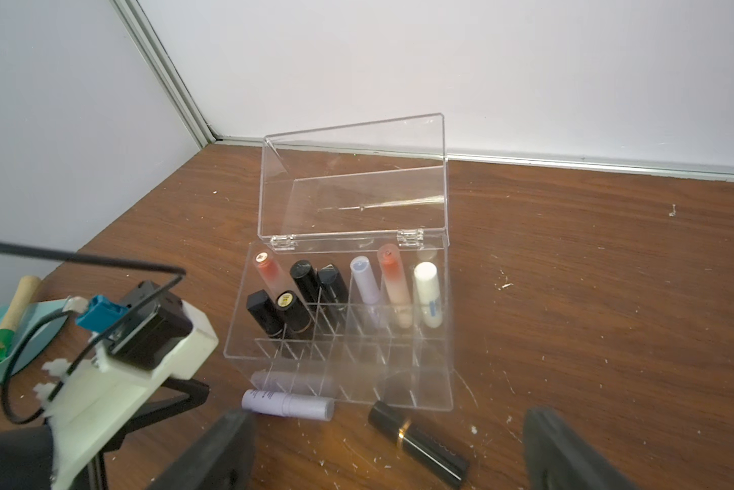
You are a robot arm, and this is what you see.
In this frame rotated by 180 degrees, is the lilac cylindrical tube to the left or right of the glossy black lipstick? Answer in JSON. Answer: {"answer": "right"}
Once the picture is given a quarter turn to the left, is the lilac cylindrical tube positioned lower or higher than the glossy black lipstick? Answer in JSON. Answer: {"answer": "lower"}
